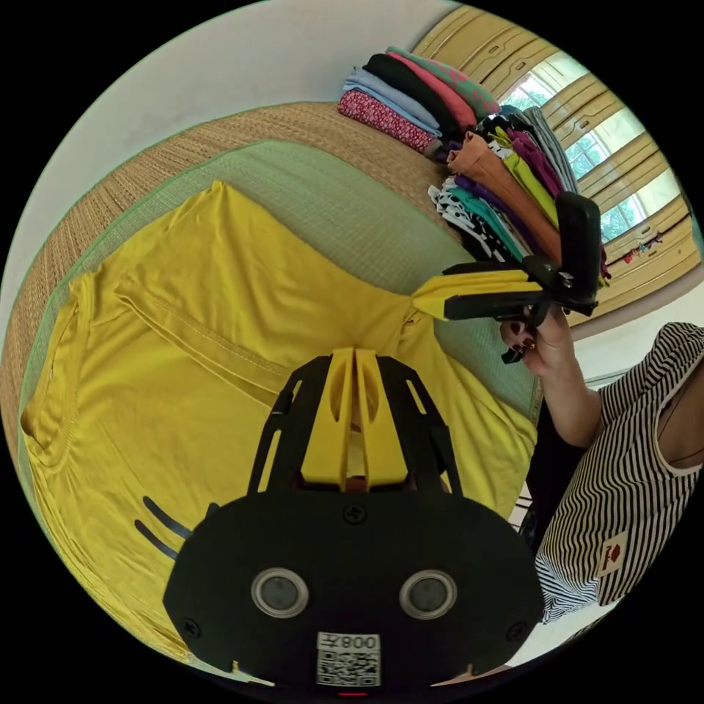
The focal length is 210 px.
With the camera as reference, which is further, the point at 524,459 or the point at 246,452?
the point at 524,459

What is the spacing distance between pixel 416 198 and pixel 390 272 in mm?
237

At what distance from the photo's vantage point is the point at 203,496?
12.5 cm

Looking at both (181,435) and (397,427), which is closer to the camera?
(397,427)

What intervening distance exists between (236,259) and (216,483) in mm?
210

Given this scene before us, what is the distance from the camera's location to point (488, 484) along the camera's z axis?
0.725 feet

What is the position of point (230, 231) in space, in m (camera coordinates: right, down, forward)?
(-0.136, -0.138, 0.177)

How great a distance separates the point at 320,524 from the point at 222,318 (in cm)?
18.1

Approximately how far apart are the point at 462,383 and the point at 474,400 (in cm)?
3.0

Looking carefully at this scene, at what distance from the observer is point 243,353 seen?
164 mm

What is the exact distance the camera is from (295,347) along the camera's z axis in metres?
0.180

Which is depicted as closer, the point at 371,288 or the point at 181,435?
the point at 181,435

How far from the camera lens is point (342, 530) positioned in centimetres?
4.3

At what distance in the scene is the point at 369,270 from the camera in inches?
9.22

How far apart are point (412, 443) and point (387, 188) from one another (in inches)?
16.31

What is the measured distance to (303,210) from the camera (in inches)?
8.82

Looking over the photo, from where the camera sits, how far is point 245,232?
0.182 metres

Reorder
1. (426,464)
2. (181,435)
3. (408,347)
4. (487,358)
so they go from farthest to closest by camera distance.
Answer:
(487,358), (408,347), (181,435), (426,464)

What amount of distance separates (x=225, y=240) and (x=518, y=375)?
47.7 centimetres

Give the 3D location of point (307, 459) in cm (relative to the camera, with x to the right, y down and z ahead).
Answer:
(-1.6, 3.5, 6.6)

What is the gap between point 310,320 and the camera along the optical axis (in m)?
0.189

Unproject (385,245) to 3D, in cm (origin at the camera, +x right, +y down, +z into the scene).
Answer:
(4.2, -15.3, 25.7)

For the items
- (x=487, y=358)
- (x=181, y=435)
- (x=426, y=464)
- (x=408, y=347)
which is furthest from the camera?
(x=487, y=358)
